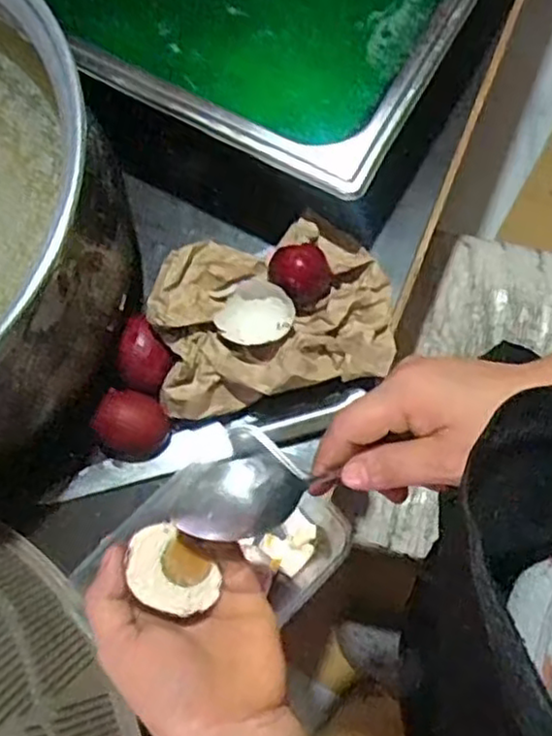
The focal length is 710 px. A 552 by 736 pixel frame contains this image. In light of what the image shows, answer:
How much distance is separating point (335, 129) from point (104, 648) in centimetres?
40.8

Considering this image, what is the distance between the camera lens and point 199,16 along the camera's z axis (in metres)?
0.586

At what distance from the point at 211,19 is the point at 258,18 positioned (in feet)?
0.127

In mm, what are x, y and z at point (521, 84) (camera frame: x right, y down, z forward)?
(496, -572, 1434)

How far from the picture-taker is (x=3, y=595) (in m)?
0.464

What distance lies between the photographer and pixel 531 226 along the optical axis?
4.725 feet

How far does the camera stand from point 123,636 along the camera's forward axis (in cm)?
35.2

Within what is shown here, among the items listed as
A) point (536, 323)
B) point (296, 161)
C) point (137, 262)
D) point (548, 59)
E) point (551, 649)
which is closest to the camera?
point (551, 649)

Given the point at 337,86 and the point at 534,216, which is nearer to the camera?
the point at 337,86

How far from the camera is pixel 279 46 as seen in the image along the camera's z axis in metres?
0.581

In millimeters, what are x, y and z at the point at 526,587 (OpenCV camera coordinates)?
(107, 94, 305)

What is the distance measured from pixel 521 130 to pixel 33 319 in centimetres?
126.6

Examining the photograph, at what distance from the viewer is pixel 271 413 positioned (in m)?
0.542

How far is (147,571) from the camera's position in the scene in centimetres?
36.5

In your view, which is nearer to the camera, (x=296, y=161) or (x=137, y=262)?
(x=296, y=161)

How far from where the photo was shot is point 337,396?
0.543 metres

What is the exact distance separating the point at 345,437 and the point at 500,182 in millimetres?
1297

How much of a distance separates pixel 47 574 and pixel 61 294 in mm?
199

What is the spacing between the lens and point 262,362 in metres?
0.506

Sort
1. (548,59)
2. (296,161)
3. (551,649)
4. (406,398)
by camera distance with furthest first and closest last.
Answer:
(548,59) > (296,161) > (406,398) > (551,649)

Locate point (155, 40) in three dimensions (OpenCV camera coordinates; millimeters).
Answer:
(-98, -267, 582)

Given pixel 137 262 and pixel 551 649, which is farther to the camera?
pixel 137 262

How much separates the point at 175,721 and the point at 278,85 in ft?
1.516
